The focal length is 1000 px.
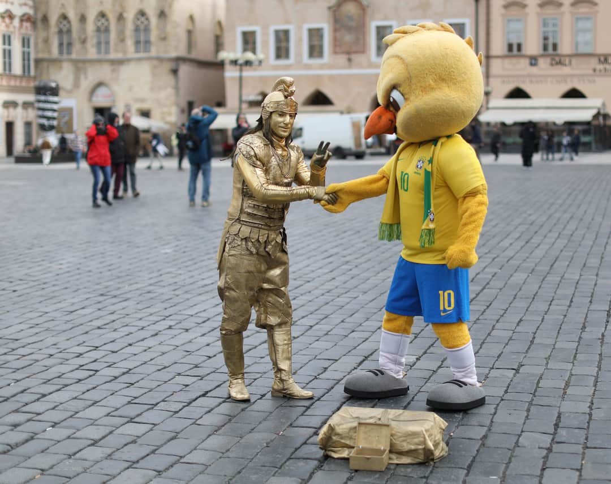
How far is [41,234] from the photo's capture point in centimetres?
1368

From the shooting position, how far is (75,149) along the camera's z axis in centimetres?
3547

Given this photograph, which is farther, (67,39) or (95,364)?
(67,39)

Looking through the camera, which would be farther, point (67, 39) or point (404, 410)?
point (67, 39)

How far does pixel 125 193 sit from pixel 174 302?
38.3 ft

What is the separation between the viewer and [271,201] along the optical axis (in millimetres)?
5262

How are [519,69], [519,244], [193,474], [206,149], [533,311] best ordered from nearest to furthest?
1. [193,474]
2. [533,311]
3. [519,244]
4. [206,149]
5. [519,69]

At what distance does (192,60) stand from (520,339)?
167 feet

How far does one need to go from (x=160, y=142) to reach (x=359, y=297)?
26.9m

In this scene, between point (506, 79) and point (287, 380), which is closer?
point (287, 380)

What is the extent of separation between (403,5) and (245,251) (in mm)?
47059

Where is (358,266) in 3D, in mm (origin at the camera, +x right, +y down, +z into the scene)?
(558, 260, 10430)

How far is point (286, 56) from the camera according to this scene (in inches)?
2071

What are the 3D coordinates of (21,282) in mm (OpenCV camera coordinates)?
(-2748, 388, 9664)

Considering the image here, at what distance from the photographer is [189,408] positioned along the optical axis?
5402 mm

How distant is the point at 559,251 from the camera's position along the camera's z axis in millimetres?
11367

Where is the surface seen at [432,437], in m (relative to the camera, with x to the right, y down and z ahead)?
(0.57, 0.88, 4.50)

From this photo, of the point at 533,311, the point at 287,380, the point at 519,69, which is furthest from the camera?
the point at 519,69

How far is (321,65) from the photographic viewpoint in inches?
2040

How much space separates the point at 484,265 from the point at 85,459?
6.43 metres

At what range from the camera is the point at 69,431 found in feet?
16.5

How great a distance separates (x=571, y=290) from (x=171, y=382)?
14.1 ft

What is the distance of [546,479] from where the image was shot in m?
4.27
